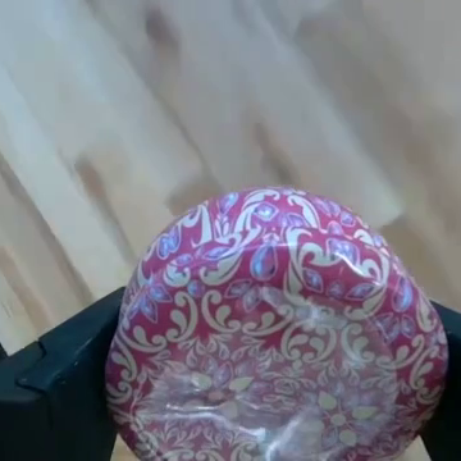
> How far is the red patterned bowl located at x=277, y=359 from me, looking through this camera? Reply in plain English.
Somewhere near 7 cm.
